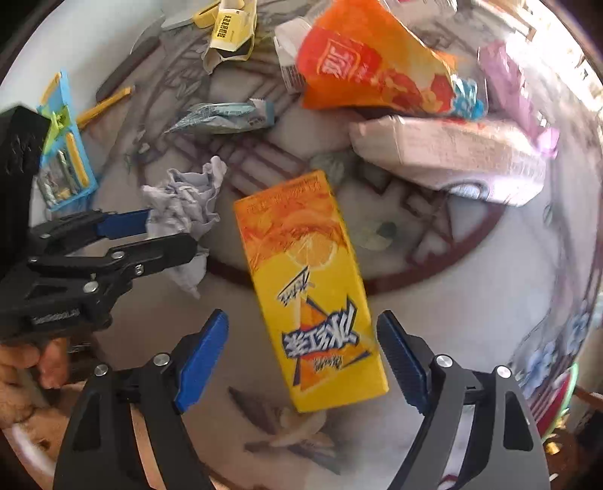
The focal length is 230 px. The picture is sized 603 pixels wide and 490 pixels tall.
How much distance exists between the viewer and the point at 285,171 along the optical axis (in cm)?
15.3

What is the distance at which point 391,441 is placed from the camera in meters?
0.12

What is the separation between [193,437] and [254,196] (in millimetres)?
218

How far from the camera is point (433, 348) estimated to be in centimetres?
12.7

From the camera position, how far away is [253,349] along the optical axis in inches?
5.76

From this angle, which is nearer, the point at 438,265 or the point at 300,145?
the point at 438,265

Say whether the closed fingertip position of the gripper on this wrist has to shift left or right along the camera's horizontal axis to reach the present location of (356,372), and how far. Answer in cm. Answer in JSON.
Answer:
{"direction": "right", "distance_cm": 2.4}

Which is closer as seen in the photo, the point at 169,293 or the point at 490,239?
the point at 490,239

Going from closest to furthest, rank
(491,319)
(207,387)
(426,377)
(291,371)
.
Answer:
(426,377), (291,371), (491,319), (207,387)

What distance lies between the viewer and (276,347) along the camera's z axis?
100 mm

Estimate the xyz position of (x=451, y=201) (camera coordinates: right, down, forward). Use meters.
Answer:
(0.102, -0.036, 0.132)

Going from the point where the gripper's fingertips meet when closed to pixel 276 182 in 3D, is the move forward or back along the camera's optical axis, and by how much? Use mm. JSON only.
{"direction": "forward", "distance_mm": 24}

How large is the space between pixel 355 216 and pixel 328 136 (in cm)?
6.2

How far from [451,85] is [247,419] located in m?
0.27

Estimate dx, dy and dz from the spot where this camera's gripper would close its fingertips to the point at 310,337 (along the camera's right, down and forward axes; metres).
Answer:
(0.003, 0.001, -0.031)

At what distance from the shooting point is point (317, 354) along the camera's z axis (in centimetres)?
9.7

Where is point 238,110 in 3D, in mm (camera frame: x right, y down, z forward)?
(-45, -102, 138)

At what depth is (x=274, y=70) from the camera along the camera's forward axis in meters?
0.16

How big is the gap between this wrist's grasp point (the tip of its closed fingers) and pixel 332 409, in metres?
0.07

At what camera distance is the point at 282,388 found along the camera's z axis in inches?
5.54

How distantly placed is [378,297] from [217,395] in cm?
14.1

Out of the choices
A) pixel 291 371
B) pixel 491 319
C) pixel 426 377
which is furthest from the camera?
pixel 491 319

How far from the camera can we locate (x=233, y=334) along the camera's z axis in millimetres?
150

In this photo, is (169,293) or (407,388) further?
(169,293)

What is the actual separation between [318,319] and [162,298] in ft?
0.45

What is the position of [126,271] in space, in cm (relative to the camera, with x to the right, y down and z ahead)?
(-7.1, 0.7, 7.3)

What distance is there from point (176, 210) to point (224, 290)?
6.7 centimetres
